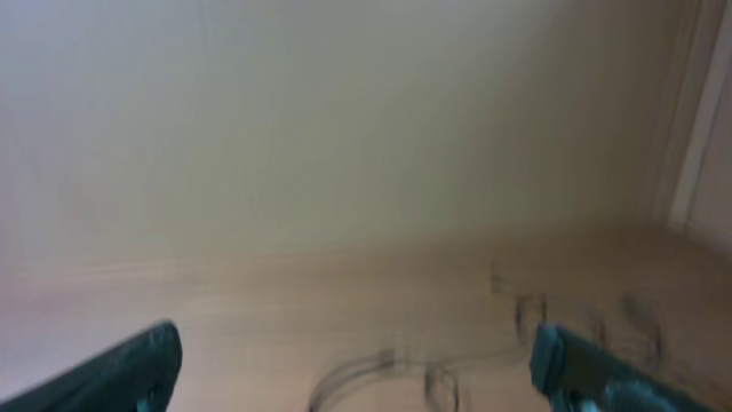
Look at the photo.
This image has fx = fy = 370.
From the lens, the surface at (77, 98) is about 22.7 inches away.
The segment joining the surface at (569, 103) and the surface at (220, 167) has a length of 22.9 inches.
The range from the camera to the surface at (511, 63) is 22.3 inches.
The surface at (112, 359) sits 2.8 inches from the camera.
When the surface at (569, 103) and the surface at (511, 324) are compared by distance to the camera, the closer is the surface at (511, 324).
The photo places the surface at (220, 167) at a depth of 24.6 inches.
